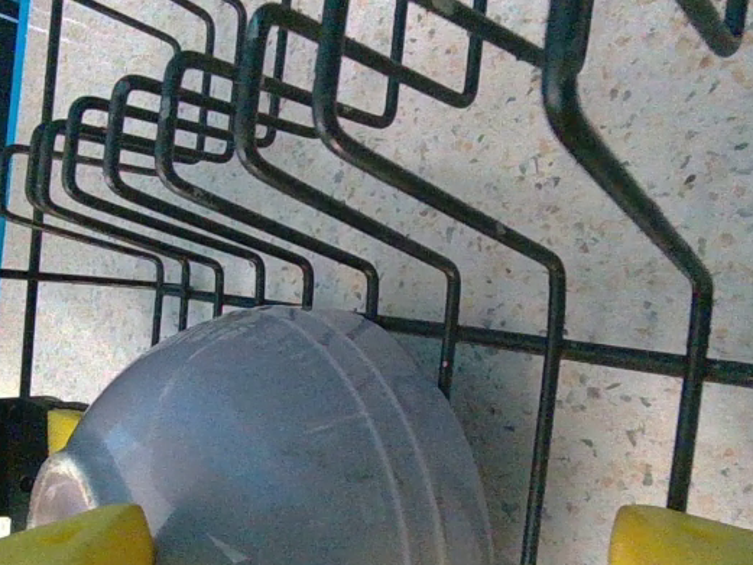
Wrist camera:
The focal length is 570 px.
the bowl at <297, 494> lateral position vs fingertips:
13mm to the left
